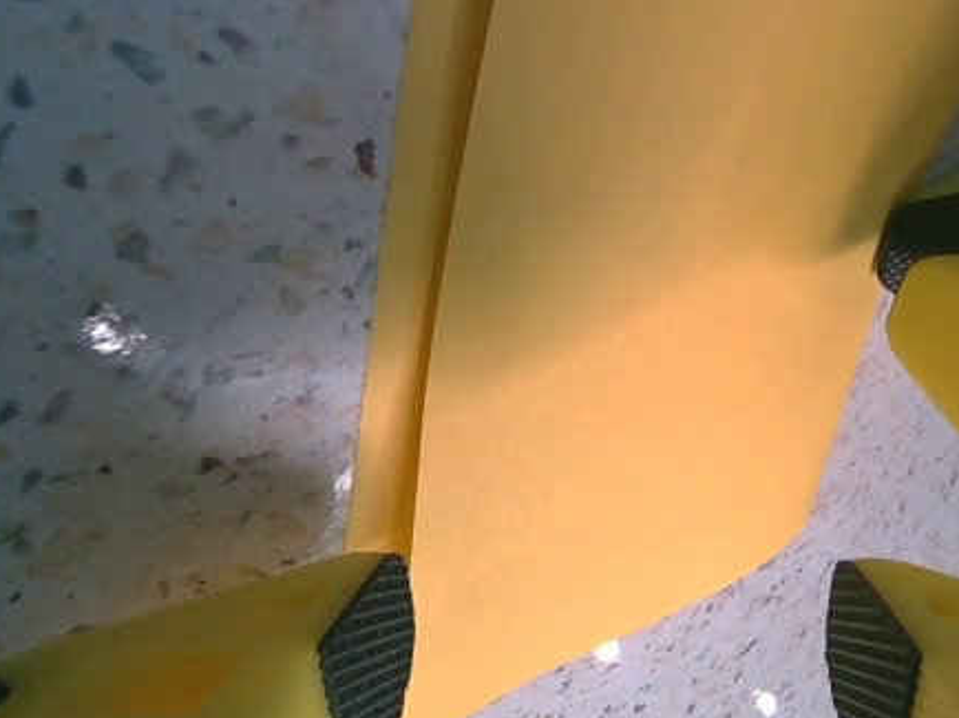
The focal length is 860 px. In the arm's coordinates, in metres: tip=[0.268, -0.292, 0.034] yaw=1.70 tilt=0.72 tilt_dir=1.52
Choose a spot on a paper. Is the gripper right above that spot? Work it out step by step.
Paper: pixel (717, 146)
Spot straight below the gripper: (497, 472)
Offset right in the image ≈ 0.035 m
Offset up in the image ≈ 0.035 m
Image right, in the arm's axes = (cos(yaw), sin(yaw)) = (cos(1.70), sin(1.70)) = (-0.129, 0.992)
Image up, in the arm's axes = (-sin(yaw), cos(yaw)) = (-0.992, -0.129)
Move = offset right × image right + offset up × image up = 0.035 × (-0.129, 0.992) + 0.035 × (-0.992, -0.129) = (-0.039, 0.030) m
Target = tip + move = (0.268, -0.292) + (-0.039, 0.030) = (0.229, -0.262) m
Distance to move = √((-0.039)² + 0.030²) = 0.049 m
Lined up (within 0.02 m)? 0.049 ≥ 0.02, so no
